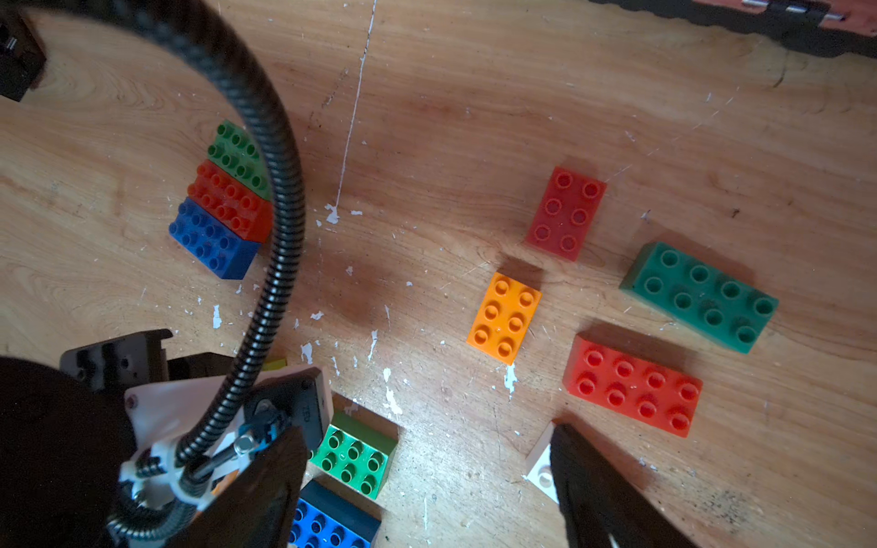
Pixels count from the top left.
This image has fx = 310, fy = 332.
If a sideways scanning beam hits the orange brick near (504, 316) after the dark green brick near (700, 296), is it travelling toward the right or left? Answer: Left.
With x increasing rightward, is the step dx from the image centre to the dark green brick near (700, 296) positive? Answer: Yes.
